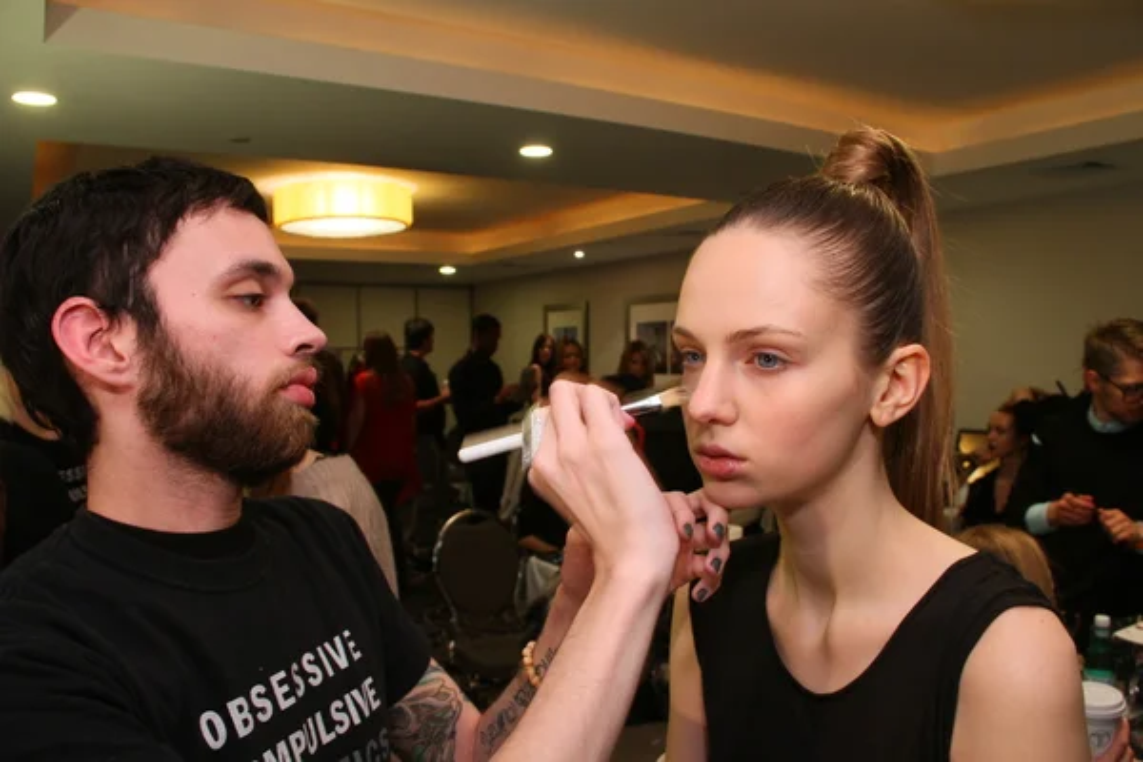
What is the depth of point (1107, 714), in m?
1.18
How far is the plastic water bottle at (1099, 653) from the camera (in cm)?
177.3
